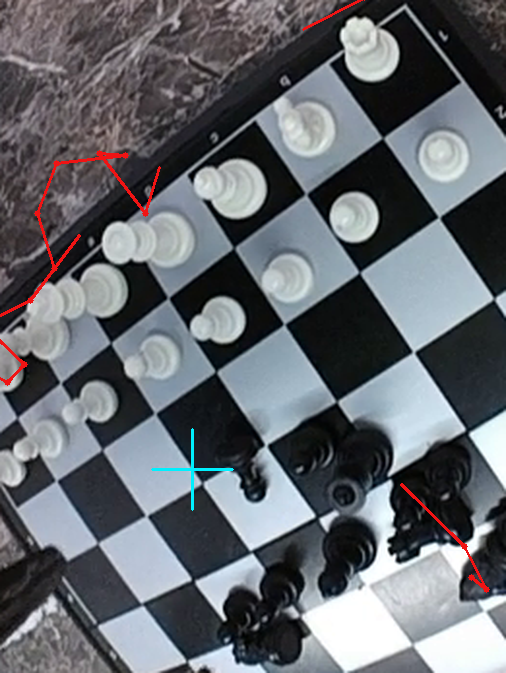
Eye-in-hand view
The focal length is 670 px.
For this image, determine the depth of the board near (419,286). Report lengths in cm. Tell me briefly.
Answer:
The depth is 20.9 centimetres.
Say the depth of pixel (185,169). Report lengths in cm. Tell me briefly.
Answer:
Its depth is about 23.0 centimetres.
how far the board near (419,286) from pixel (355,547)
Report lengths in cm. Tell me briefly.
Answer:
roughly 9.3 centimetres
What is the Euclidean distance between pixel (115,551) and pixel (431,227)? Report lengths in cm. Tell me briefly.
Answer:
I'd say 18.4 centimetres.
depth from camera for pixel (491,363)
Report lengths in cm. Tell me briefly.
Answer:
20.5 centimetres.
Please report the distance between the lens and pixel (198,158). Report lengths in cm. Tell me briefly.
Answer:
The camera is 22.8 centimetres from pixel (198,158).
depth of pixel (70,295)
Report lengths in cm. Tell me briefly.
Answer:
22.1 centimetres or so.
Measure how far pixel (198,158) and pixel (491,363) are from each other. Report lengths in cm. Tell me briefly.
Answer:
Roughly 12.2 centimetres in a straight line.
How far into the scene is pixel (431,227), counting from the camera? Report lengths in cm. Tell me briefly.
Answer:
Its depth is about 20.5 centimetres.
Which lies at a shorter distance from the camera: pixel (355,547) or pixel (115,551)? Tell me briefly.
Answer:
Pixel (355,547), it seems.
